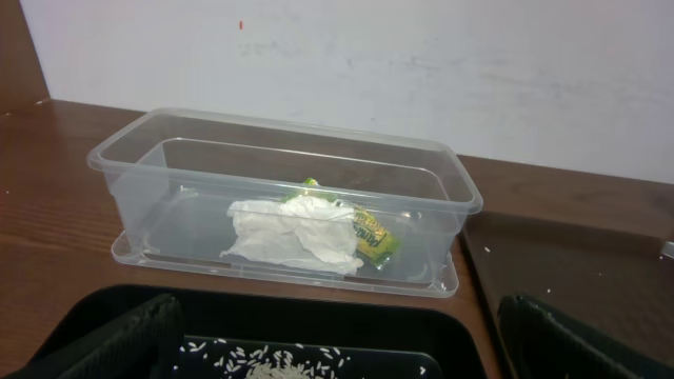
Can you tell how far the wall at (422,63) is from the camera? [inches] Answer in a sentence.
Looking through the camera, the wall at (422,63) is about 21.6 in away.
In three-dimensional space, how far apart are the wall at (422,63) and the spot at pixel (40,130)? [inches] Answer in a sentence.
The spot at pixel (40,130) lies at a distance from the wall at (422,63) of about 23.7 in.
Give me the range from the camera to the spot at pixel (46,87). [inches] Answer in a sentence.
The spot at pixel (46,87) is at a depth of 24.3 in.
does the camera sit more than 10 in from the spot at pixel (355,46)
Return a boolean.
True
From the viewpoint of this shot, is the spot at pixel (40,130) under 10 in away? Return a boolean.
False
